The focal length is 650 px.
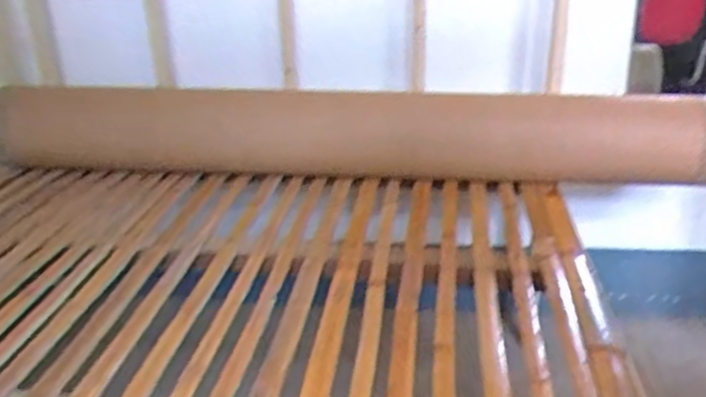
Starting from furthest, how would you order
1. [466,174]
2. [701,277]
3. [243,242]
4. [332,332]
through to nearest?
[701,277] > [466,174] > [243,242] > [332,332]

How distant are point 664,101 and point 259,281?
0.846 m

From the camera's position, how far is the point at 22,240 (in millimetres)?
1185

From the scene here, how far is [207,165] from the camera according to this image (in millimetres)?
1332

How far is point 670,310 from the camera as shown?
171.7 centimetres

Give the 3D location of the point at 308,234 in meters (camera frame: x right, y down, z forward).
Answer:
(-0.096, 0.079, 1.402)

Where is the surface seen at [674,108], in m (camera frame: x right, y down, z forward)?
(0.620, -0.174, 1.231)

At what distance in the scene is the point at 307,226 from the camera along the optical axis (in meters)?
1.392

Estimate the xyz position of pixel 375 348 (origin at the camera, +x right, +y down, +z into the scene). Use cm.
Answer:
(2.9, 19.3, 83.3)

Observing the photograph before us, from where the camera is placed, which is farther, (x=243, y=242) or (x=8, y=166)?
(x=8, y=166)

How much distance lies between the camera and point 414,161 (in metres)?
1.247

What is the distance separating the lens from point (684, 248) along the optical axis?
5.472 ft

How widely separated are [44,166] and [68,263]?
0.384 m

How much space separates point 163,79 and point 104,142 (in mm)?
608

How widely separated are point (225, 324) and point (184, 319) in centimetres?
5.6

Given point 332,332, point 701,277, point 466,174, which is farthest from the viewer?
point 701,277

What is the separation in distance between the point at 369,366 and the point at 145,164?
76.8 centimetres

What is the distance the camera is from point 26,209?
4.098 ft

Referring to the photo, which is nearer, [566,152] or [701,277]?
[566,152]

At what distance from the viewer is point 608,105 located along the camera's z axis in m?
1.236

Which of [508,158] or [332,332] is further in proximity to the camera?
[508,158]

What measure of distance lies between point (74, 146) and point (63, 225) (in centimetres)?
19.3

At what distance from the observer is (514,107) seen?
1229 mm
